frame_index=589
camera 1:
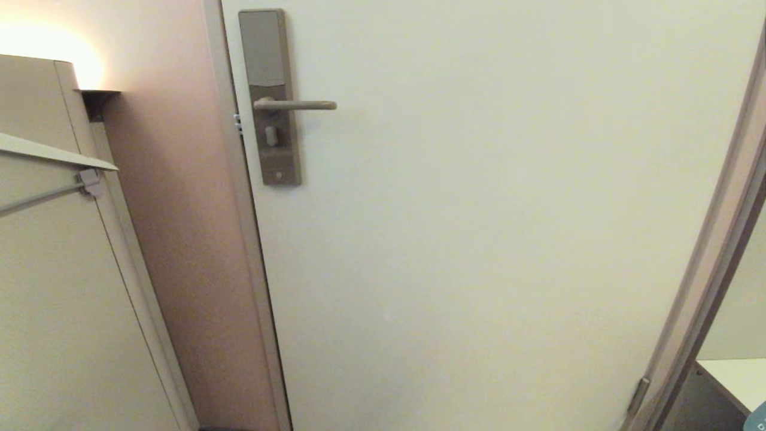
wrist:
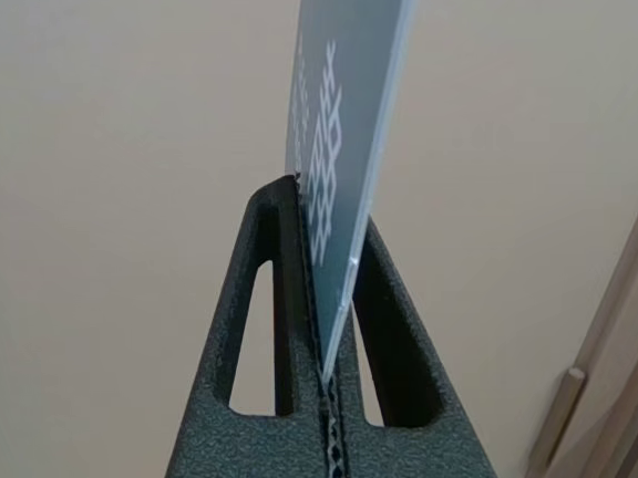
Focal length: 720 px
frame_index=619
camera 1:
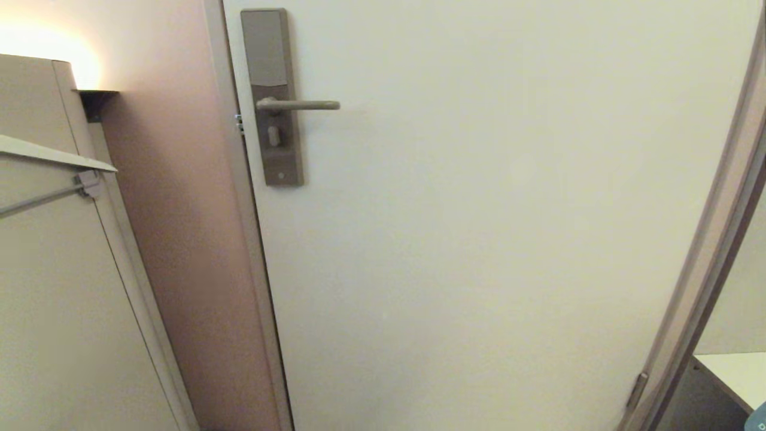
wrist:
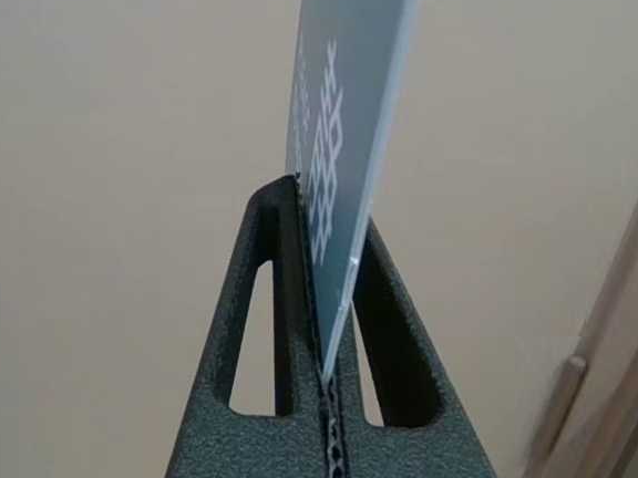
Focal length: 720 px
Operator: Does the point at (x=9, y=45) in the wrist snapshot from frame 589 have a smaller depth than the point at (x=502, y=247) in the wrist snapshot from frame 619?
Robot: yes
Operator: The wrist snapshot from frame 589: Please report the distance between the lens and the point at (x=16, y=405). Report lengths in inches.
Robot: approx. 26.7 in
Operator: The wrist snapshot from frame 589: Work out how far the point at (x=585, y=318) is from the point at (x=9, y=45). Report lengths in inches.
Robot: approx. 20.6 in
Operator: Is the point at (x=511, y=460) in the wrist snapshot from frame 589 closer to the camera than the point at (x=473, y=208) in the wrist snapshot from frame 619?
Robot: no
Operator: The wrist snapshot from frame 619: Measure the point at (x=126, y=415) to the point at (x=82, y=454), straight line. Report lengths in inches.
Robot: approx. 3.1 in
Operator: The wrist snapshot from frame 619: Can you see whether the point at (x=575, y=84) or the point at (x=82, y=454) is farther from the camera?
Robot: the point at (x=82, y=454)
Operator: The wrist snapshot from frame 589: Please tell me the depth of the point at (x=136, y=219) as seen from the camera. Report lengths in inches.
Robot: approx. 22.4 in
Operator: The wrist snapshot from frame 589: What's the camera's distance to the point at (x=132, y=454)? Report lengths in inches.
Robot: approx. 28.1 in
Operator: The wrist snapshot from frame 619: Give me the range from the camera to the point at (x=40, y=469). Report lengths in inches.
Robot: approx. 28.5 in
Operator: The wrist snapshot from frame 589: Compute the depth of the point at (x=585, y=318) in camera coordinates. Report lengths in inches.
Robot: approx. 25.8 in
